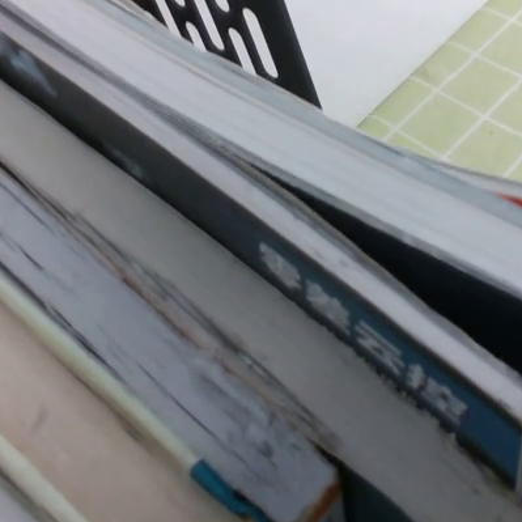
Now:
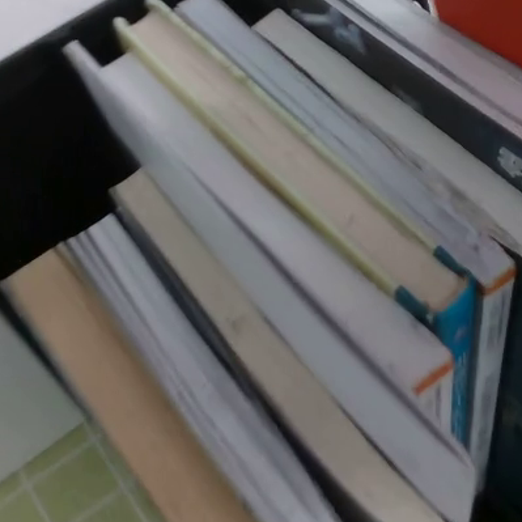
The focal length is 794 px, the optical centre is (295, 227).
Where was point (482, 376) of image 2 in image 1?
out of view
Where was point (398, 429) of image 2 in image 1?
out of view
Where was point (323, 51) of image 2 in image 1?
[7, 104]
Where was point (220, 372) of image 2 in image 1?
out of view
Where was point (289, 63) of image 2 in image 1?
out of view
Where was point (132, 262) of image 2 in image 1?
out of view
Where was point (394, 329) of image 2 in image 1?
out of view
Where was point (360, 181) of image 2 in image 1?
[58, 335]
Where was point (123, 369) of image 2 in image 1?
out of view
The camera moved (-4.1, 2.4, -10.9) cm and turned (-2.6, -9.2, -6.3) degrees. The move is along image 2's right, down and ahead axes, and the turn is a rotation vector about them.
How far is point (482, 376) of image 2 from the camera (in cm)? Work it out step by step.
In image 1: out of view, so can't triangulate
Depth ≈ 29.5 cm
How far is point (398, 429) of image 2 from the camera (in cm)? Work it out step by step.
In image 1: out of view, so can't triangulate
Depth ≈ 24.5 cm
